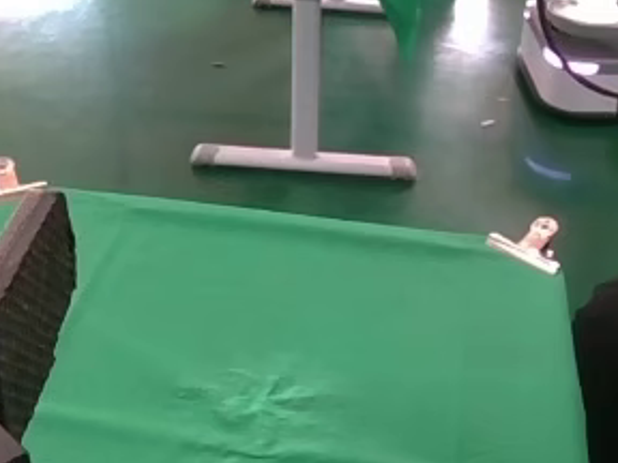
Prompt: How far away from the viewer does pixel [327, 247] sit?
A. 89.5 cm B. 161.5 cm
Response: A. 89.5 cm

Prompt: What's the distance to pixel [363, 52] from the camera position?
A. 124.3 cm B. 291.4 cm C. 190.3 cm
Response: B. 291.4 cm

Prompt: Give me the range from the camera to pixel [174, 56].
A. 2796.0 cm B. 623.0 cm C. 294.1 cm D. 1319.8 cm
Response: C. 294.1 cm

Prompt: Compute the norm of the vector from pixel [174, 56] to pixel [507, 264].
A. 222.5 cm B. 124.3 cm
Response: A. 222.5 cm

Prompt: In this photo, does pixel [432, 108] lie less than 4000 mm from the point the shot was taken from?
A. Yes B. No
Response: A. Yes

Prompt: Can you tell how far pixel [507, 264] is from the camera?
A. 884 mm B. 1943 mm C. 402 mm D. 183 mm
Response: A. 884 mm

